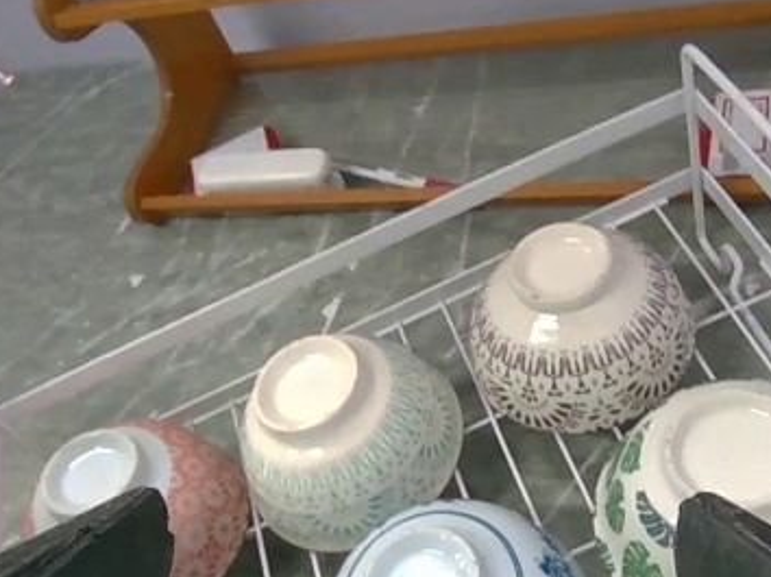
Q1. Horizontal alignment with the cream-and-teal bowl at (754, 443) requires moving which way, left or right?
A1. Right

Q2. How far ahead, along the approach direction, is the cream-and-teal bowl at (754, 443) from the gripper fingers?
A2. Approx. 4 inches

